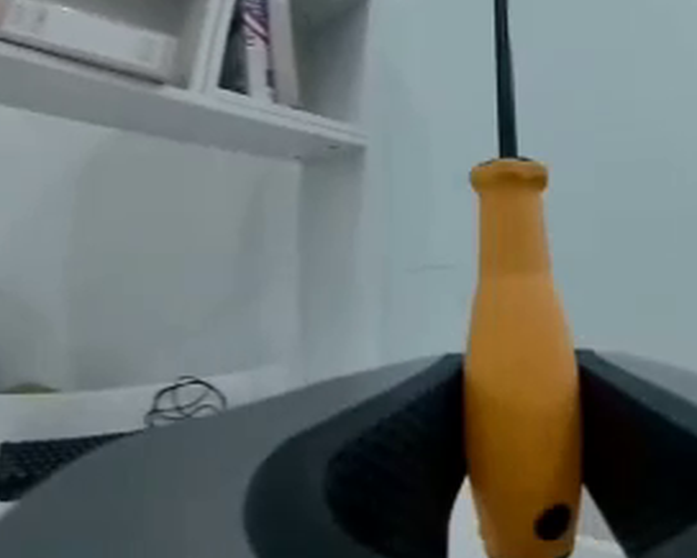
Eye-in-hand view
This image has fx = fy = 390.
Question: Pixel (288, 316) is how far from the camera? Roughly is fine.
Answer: That's 97 centimeters.

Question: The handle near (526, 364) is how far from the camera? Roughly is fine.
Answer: That's 9 centimeters.

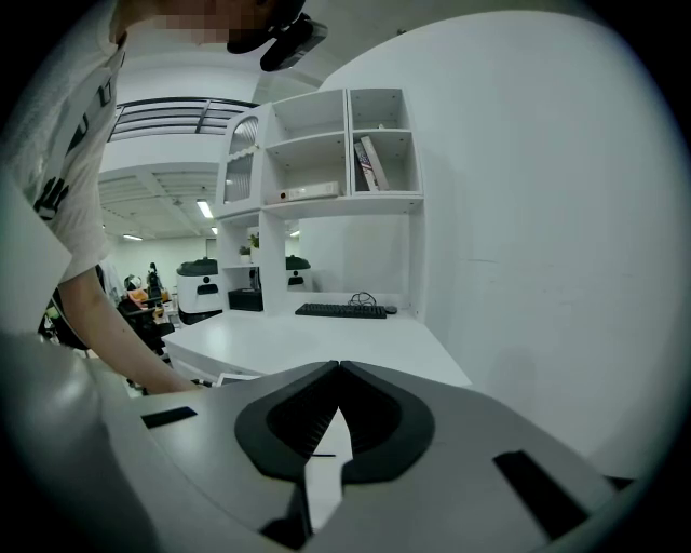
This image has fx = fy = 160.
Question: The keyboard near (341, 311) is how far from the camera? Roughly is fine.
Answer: That's 74 centimeters.

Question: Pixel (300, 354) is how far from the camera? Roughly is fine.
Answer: That's 42 centimeters.

